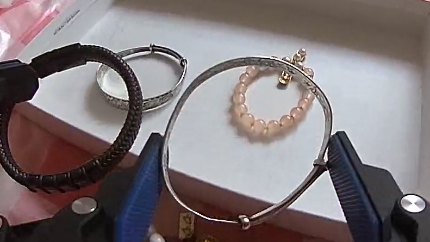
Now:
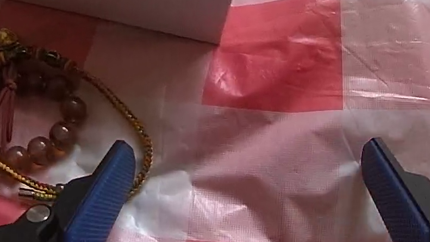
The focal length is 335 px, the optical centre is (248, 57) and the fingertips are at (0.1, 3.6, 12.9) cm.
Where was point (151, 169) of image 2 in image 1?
out of view
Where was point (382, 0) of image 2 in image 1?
out of view
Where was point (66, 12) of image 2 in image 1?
[271, 225]
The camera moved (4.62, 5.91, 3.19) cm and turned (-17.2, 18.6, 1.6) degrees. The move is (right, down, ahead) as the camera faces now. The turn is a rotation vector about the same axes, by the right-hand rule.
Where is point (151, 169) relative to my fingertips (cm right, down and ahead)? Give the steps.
In image 1: out of view, so can't triangulate
Estimated depth ≈ 11.8 cm
Right of the camera ≈ -3.7 cm
Down from the camera ≈ 4.2 cm
Offset = (right, down, depth) - fingertips = (-3.7, 4.2, 11.8) - (0.1, 3.6, 12.9) = (-3.8, 0.6, -1.1) cm
Would closing now pinch that exact spot? maybe
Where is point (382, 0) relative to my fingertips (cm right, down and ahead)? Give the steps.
In image 1: out of view, so can't triangulate
Estimated depth ≈ 14.8 cm
Right of the camera ≈ 6.4 cm
Down from the camera ≈ -2.7 cm
Offset = (right, down, depth) - fingertips = (6.4, -2.7, 14.8) - (0.1, 3.6, 12.9) = (6.3, -6.3, 1.9) cm
Would closing now pinch that exact spot? no
